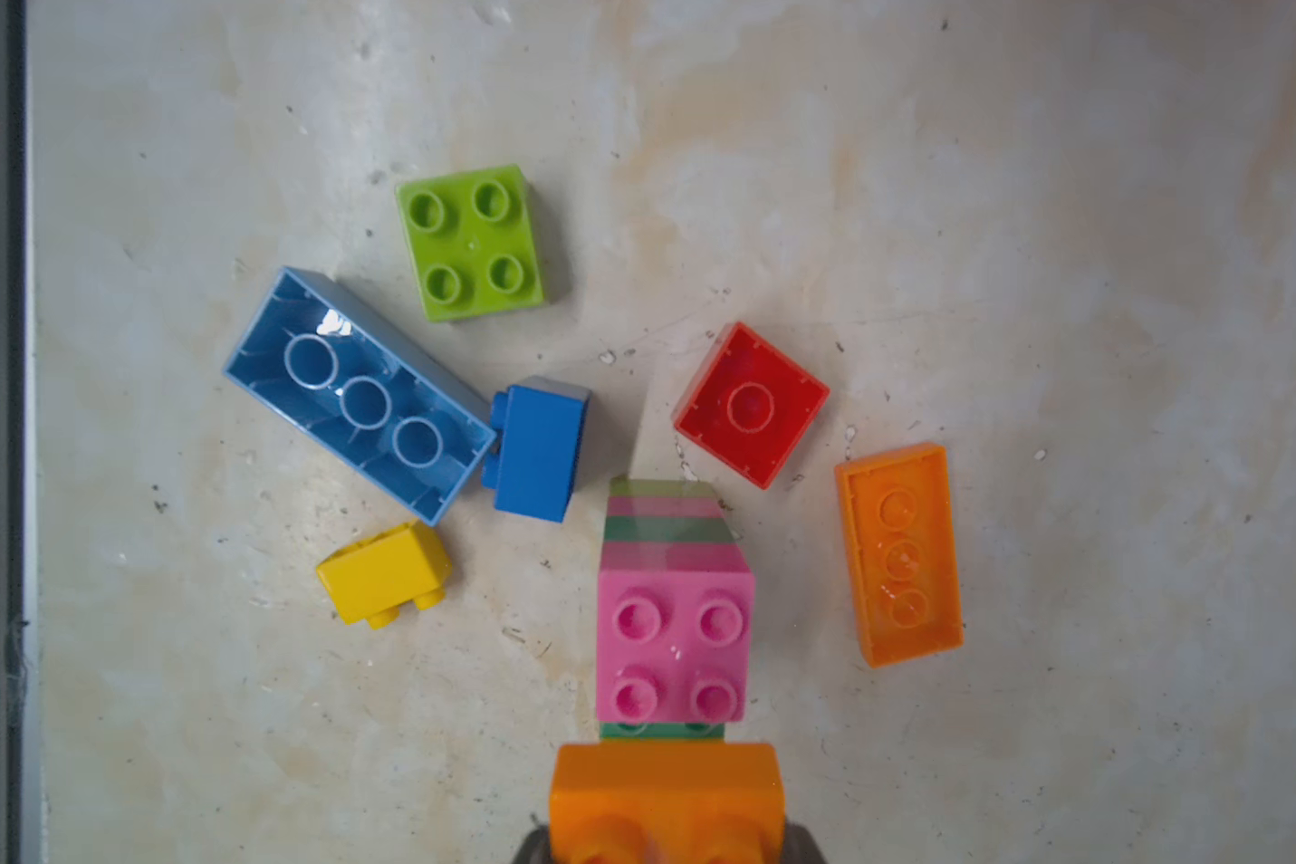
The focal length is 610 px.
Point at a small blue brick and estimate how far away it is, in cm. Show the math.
Pixel: (542, 408)
Edge pixels: (520, 514), (545, 379)
Size in pixels = sqrt((545 - 520)**2 + (514 - 379)**2) = 137 px
True size ~ 3.5 cm
Depth = focal length * true size / size in pixels = 610 * 3.5 / 137 = 15.6 cm
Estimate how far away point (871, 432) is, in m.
0.198
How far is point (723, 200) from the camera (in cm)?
17.9
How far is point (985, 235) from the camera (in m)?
0.186
